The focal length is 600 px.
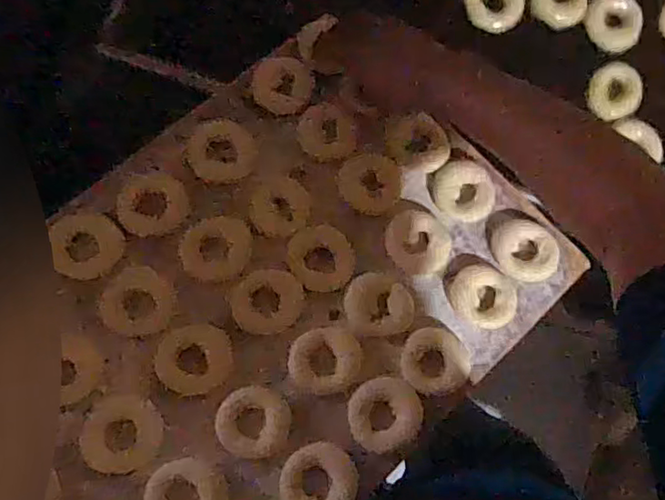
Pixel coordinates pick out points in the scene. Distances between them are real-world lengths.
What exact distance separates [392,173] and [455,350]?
7.96 inches

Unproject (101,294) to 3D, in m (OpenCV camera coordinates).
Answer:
(-0.225, 0.045, 0.620)

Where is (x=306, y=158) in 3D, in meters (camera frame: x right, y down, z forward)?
(-0.026, -0.096, 0.659)

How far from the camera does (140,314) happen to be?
24.19 inches

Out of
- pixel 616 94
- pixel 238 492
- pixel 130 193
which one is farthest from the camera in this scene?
pixel 616 94

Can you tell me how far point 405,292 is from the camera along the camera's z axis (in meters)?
0.613

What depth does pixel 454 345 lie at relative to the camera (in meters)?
0.598

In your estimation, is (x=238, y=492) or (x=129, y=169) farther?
(x=129, y=169)

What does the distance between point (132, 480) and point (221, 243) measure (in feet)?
0.785

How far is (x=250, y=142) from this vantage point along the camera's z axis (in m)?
0.656

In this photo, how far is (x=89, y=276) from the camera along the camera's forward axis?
62.2cm

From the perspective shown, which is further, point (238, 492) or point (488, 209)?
point (488, 209)

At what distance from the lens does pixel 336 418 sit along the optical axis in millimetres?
584

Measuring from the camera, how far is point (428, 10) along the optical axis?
895 mm

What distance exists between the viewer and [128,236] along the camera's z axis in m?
0.631

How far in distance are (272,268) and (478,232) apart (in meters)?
0.221

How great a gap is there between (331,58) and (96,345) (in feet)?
1.258

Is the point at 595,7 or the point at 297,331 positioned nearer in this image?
the point at 297,331

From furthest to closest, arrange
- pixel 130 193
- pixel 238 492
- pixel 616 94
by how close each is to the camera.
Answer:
pixel 616 94 > pixel 130 193 > pixel 238 492

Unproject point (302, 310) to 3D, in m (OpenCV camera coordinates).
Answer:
(-0.030, 0.062, 0.614)

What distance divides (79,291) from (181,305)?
9.8 cm

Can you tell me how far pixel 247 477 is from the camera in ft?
1.882

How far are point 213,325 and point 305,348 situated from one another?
0.094 meters
